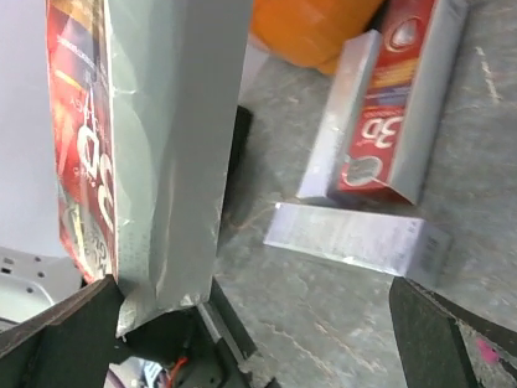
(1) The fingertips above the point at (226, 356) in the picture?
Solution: Yes.
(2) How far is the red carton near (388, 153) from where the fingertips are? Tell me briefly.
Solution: 264 millimeters.
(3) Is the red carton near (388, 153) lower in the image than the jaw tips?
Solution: No.
